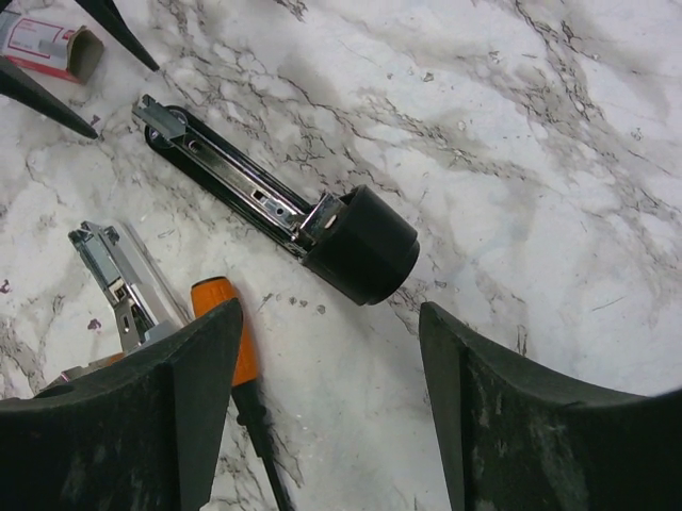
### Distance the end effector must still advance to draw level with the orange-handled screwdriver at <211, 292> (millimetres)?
About 60 millimetres

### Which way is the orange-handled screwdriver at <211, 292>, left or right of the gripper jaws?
Left

